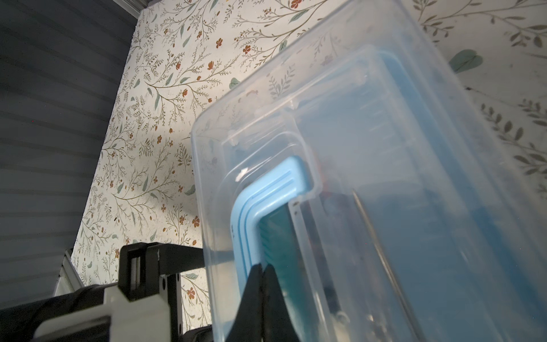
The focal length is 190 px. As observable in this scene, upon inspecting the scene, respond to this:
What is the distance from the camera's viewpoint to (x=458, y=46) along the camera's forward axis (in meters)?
0.17

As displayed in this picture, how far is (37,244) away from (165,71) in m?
0.57

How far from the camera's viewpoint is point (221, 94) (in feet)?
1.04

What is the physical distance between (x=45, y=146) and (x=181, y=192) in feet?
1.53

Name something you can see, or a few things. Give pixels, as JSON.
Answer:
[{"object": "clear lid", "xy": [385, 142]}]

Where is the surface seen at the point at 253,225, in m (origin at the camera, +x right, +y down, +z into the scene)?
(-0.006, 0.030, 0.106)

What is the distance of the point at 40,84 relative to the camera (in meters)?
0.47

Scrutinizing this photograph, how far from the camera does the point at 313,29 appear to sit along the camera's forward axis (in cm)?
24.1

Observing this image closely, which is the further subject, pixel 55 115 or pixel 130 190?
pixel 55 115

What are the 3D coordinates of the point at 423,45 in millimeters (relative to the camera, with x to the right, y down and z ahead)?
(147, -104, 175)

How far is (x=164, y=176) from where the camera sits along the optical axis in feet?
1.20

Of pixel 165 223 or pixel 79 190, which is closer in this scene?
pixel 165 223

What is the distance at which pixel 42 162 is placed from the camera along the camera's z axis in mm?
497

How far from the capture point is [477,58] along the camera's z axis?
0.16 m

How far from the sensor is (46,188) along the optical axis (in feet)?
1.68

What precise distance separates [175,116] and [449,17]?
400mm

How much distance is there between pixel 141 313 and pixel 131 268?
7.8 centimetres

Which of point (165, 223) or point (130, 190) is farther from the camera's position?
point (130, 190)
